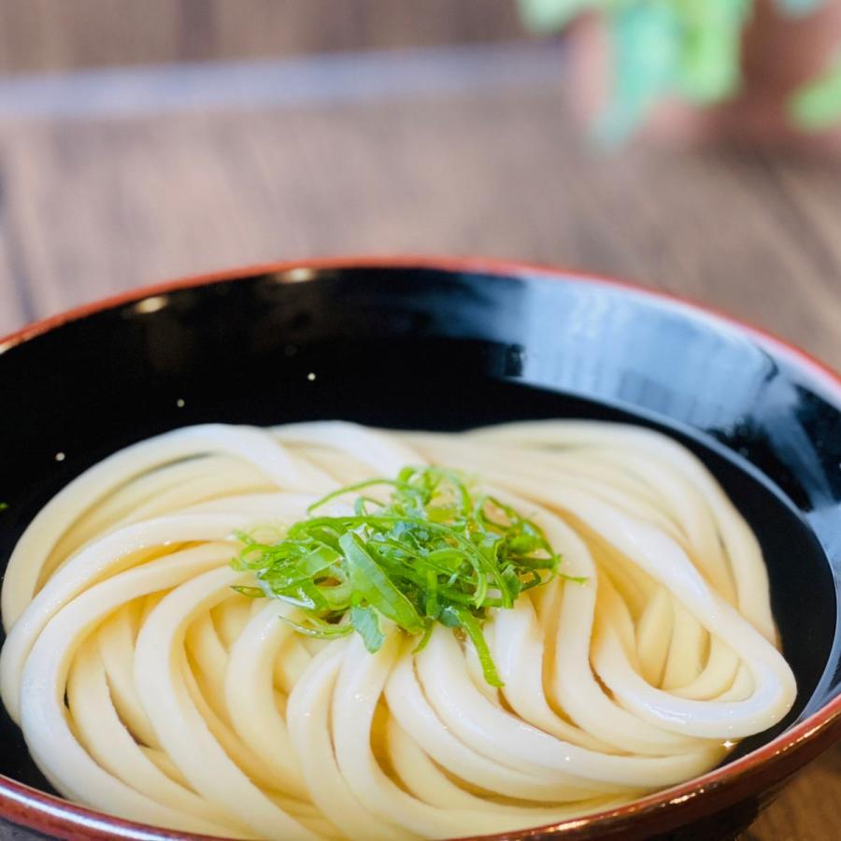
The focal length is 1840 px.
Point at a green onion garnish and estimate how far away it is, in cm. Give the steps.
Location: (403, 563)
Opposite edges: (237, 568), (554, 551)
Apparent size = sqrt((554 - 237)**2 + (568 - 551)**2) = 317 px
True size ~ 6.2 cm
Distance from the camera = focal length * true size / apparent size = 1840 * 6.2 / 317 = 36.0 cm
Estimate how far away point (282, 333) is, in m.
0.438
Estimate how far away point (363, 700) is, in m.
0.342
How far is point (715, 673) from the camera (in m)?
0.359
